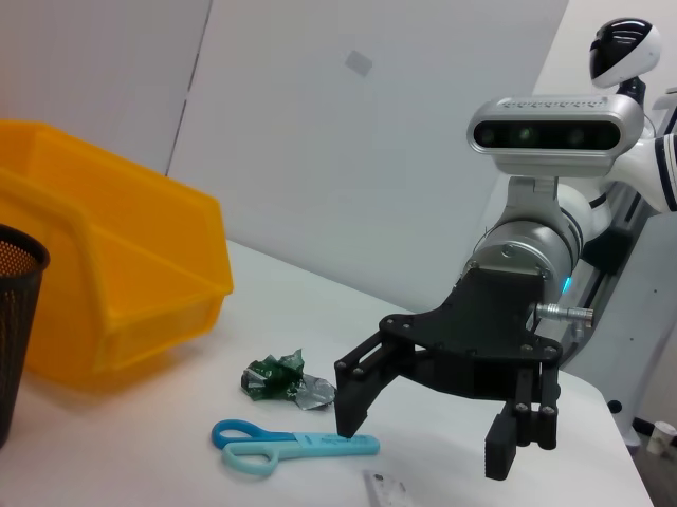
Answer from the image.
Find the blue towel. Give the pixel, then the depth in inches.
There isn't a blue towel in this view.

Locate the blue scissors and estimate the distance from the camera (inches).
(x=291, y=445), 16.5 in

